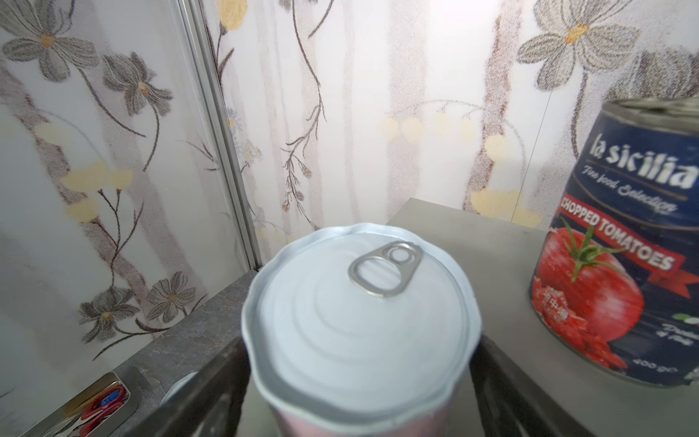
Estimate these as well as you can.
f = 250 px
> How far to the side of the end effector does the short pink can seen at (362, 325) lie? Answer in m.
right 0.002 metres
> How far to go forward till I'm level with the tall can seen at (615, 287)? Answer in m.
0.018 metres
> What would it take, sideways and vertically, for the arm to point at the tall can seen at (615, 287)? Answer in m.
right 0.112 metres and up 0.012 metres
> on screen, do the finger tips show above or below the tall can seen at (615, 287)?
below
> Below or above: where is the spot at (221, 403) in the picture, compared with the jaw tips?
below
